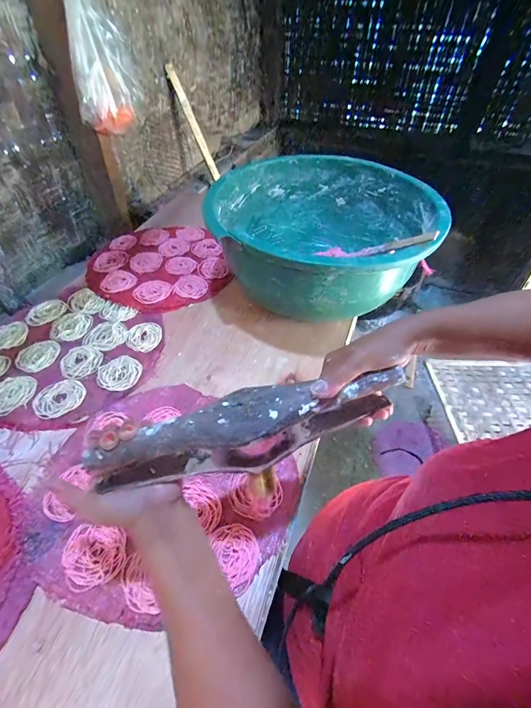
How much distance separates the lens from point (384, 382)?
0.331 metres

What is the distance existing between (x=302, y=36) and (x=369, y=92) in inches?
17.75

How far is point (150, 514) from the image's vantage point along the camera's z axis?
12.52 inches

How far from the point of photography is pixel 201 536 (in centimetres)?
33.4

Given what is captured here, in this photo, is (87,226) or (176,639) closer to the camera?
(176,639)

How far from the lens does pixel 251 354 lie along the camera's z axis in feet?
2.120

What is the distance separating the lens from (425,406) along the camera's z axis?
1.633 m

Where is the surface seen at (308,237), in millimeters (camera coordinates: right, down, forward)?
(115, -315, 896)

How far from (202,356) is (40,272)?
59.3 cm

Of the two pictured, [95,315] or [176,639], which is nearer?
[176,639]

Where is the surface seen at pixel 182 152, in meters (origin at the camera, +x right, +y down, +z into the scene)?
(-0.329, -0.796, 1.311)

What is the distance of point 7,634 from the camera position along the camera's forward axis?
0.361 m

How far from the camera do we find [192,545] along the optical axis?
322 millimetres

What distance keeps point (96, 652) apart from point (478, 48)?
230.6 centimetres

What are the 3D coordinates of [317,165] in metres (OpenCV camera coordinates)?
(0.126, -0.457, 0.805)

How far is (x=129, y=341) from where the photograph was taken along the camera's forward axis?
0.656 metres

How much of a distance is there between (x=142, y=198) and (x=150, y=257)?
0.485 m

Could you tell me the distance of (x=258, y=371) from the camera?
62.1 centimetres

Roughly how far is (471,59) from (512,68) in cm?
18.5

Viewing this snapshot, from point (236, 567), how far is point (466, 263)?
221.7 centimetres

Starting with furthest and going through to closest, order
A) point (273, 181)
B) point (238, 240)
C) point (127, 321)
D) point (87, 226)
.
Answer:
1. point (87, 226)
2. point (273, 181)
3. point (127, 321)
4. point (238, 240)

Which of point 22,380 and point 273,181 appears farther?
point 273,181

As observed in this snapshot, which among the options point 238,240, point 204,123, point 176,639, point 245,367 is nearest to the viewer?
point 176,639
